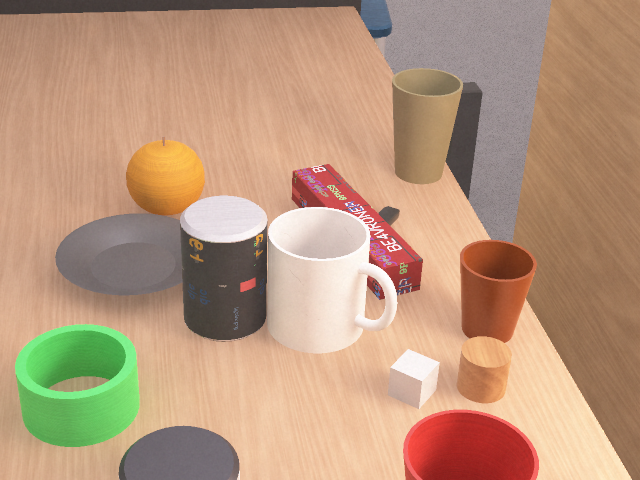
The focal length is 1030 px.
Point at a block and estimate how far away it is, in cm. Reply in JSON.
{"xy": [413, 378], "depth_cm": 82.6}
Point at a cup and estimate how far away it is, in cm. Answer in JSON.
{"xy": [423, 122], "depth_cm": 111.0}
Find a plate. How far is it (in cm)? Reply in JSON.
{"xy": [123, 254], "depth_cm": 100.8}
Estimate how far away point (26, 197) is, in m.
1.10
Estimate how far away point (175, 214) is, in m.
1.08
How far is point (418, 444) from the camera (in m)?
0.69
